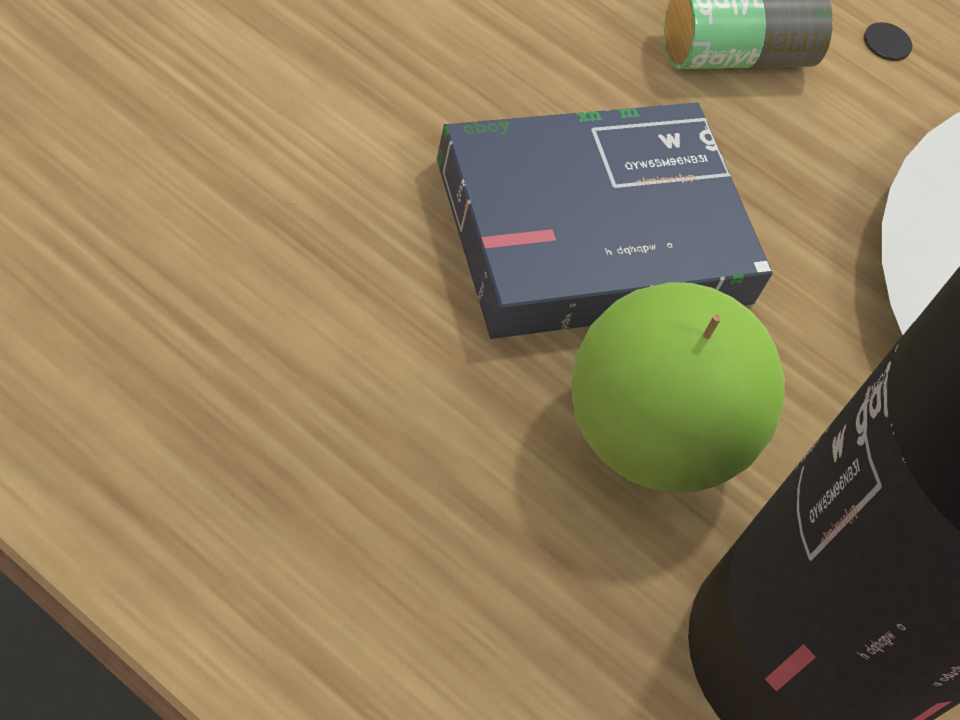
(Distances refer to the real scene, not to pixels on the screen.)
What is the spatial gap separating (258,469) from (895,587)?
8.13 inches

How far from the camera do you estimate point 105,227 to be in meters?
0.46

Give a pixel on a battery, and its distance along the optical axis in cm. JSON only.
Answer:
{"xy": [747, 33], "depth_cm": 53.1}

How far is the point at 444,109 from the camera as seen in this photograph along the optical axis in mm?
518

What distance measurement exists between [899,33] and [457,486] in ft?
1.01

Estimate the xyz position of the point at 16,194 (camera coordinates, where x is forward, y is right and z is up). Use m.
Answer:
(0.464, -0.163, 0.058)

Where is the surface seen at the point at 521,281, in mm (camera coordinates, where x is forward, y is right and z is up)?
(454, 14, 27)

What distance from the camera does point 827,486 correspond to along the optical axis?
32.1cm

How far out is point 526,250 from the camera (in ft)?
1.51

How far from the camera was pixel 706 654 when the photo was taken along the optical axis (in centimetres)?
40.2

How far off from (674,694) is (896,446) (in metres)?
0.15

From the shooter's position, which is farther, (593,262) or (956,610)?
(593,262)

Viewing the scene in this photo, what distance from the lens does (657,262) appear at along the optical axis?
1.535 ft

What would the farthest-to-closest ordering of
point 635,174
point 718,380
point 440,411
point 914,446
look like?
1. point 635,174
2. point 440,411
3. point 718,380
4. point 914,446

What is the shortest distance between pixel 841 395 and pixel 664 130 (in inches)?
4.72

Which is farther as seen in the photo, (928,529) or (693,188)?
(693,188)

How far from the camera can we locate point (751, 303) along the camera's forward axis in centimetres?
49.1

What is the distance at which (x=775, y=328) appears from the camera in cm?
48.9
